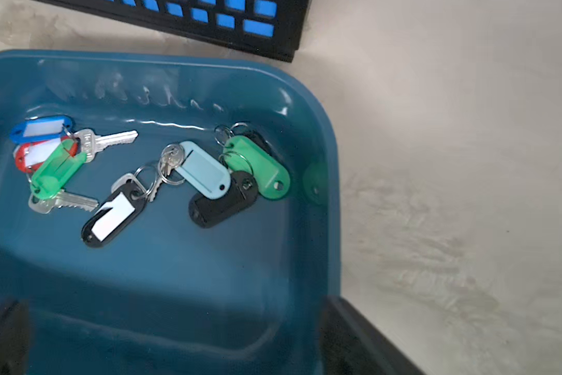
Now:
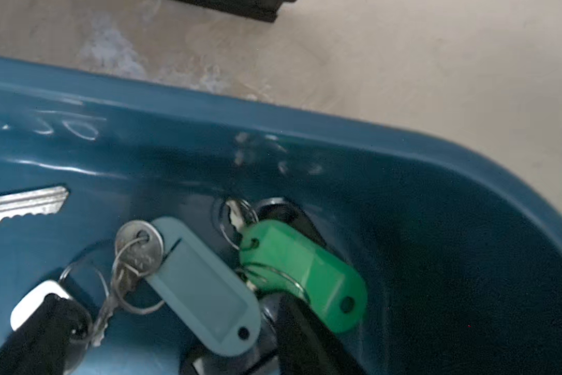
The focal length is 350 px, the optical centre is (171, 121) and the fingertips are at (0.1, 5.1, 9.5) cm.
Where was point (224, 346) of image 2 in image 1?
[212, 194]
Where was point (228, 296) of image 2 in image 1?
[215, 171]
